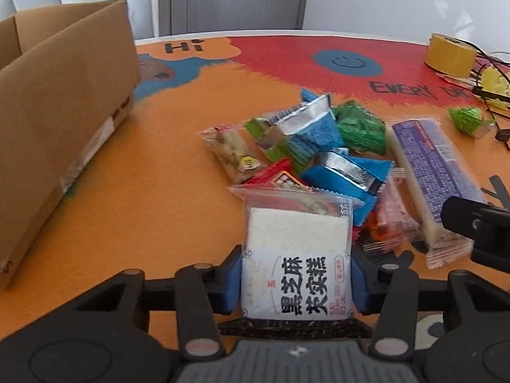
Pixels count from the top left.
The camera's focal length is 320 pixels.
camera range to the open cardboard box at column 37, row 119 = 12.7 cm
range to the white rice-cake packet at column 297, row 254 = 12.7 cm
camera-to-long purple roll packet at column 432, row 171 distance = 20.5 cm
